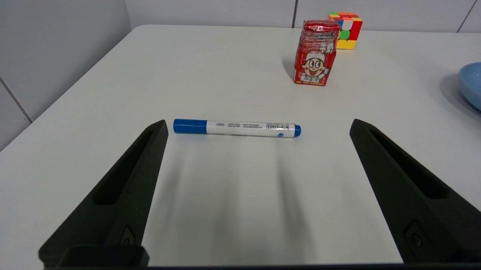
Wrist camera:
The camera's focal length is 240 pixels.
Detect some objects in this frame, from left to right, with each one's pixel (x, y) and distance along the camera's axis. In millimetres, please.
1. blue and white marker: [283, 130]; 271 mm
2. red drink carton: [316, 54]; 343 mm
3. Rubik's cube: [351, 24]; 457 mm

